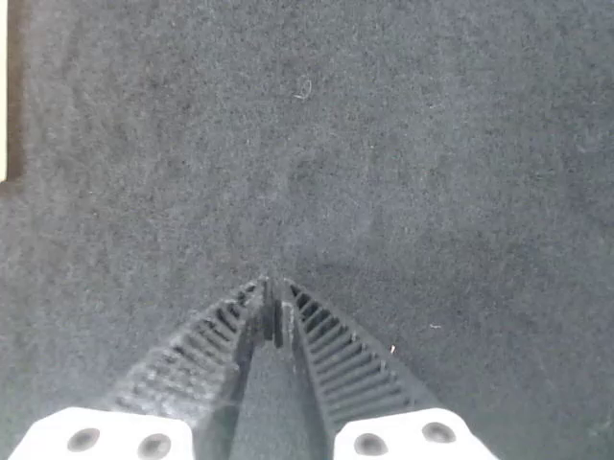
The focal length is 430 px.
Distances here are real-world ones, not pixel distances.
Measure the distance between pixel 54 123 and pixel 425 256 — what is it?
128mm

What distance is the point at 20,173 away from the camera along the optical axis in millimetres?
143

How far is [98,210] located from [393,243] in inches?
3.77

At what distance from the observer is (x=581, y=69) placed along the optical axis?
0.459 ft

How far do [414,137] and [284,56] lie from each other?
5.0cm

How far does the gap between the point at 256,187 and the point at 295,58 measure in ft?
0.145

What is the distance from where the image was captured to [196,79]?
144 millimetres

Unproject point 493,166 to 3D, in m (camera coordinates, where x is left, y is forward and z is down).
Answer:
(-0.061, 0.139, -0.018)

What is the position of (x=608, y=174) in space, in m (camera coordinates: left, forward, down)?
(-0.097, 0.137, -0.015)

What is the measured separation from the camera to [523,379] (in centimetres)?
13.0

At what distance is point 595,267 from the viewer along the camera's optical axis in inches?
5.32

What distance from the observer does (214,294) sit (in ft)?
0.458

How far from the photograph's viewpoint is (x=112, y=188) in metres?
0.142

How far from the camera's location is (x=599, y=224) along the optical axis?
13.6 cm

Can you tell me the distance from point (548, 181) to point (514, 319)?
1.76 inches

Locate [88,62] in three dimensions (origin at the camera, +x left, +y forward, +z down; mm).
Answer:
(71, 145, -53)

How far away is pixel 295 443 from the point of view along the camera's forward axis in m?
0.135

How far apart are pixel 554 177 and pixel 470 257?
36 mm
